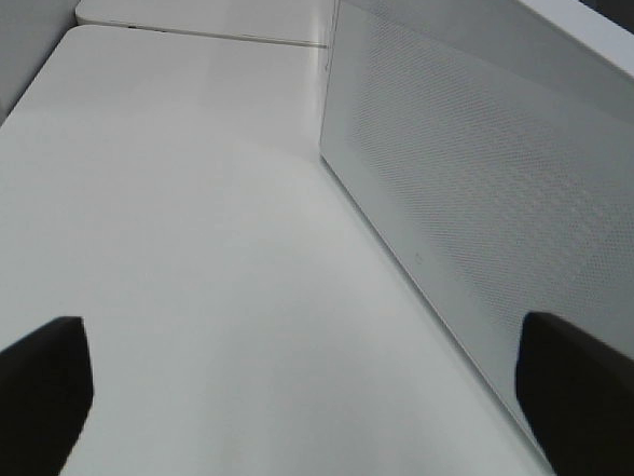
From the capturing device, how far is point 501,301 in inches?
13.92

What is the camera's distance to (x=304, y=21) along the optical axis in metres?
0.717

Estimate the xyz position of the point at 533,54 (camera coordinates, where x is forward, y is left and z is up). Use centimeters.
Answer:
(27.0, -10.9, 9.3)

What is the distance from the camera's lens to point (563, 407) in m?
0.106

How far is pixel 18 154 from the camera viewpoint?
50.4 cm

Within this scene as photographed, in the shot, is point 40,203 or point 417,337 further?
point 40,203

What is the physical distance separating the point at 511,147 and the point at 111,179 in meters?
0.357

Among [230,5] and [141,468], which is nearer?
[141,468]

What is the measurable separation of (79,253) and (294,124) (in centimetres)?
25.6

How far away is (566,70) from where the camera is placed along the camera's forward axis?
0.839 ft

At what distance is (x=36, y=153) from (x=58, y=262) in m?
0.142

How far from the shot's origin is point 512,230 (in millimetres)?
323

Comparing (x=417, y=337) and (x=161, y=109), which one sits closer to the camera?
(x=417, y=337)

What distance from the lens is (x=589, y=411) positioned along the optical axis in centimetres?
9.8

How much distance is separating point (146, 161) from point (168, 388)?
237 millimetres

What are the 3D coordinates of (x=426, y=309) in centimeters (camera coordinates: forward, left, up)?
(43.3, -8.8, -5.7)

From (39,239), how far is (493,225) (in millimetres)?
357

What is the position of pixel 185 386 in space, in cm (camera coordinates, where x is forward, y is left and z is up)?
(37.2, 9.1, -10.3)

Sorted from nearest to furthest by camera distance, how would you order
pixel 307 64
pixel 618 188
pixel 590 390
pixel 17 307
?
pixel 590 390, pixel 618 188, pixel 17 307, pixel 307 64

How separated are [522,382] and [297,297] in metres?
0.312

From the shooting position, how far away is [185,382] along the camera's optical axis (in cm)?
37.5

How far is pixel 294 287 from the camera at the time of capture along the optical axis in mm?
434

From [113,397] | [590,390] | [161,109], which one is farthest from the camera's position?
[161,109]
